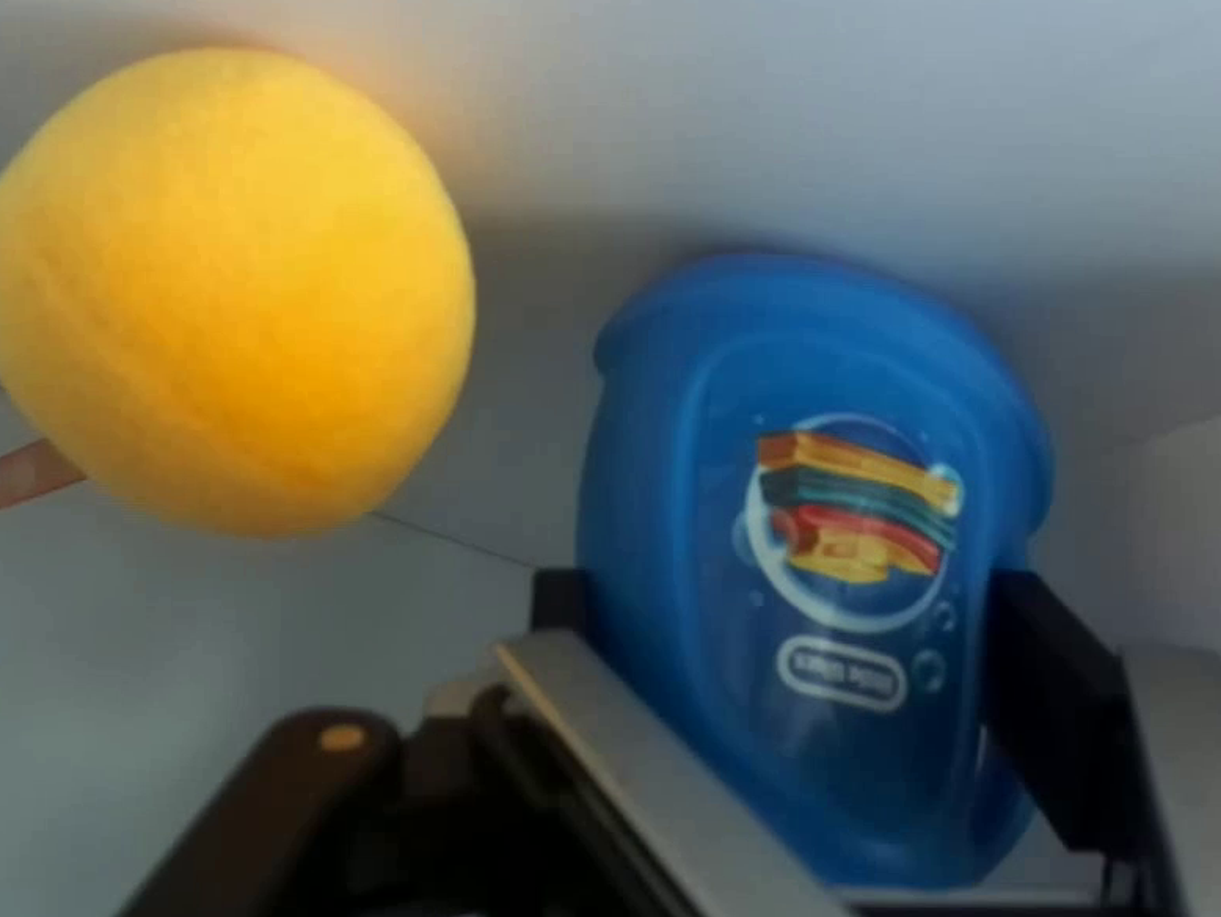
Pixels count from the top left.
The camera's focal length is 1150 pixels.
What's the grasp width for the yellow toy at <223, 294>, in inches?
Just about 2.5 in.
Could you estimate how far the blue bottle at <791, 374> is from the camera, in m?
0.153 m from the camera.
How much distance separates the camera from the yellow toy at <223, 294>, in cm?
Looks like 13.5 cm.
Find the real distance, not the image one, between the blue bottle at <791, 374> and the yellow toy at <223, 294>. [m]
~0.073 m
